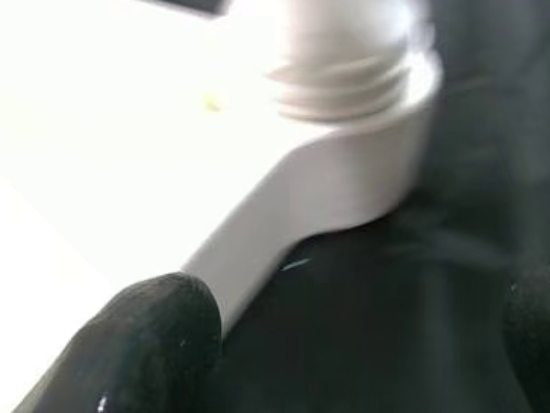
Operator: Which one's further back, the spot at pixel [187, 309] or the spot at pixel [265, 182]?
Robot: The spot at pixel [265, 182].
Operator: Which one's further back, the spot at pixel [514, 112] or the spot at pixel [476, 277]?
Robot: The spot at pixel [514, 112].
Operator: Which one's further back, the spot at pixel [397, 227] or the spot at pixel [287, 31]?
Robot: The spot at pixel [397, 227].
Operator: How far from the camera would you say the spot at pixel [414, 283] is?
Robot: Roughly 16.3 cm.
